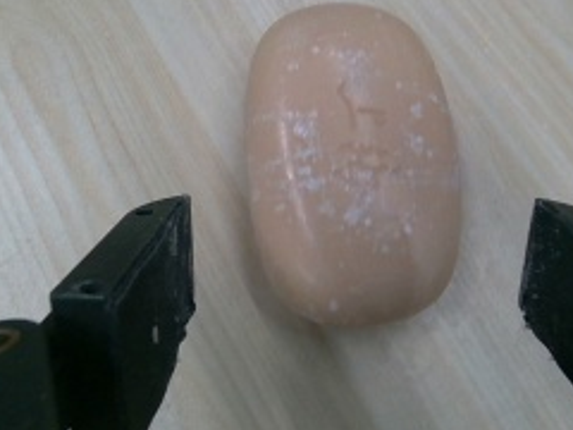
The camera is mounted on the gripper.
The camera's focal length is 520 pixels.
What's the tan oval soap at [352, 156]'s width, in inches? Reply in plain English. In reality, the tan oval soap at [352, 156] is 2.2 inches wide.
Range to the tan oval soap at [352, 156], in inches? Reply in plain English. Looking through the camera, the tan oval soap at [352, 156] is about 5.2 inches away.
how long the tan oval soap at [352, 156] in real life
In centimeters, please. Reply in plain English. The estimated length of the tan oval soap at [352, 156] is 8.8 centimeters.
